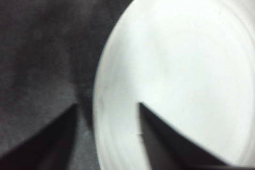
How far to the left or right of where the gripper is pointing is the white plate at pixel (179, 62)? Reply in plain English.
To be in line with the white plate at pixel (179, 62), the fingertips should slide 61 millimeters right.
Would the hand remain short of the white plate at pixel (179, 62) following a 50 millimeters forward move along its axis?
yes
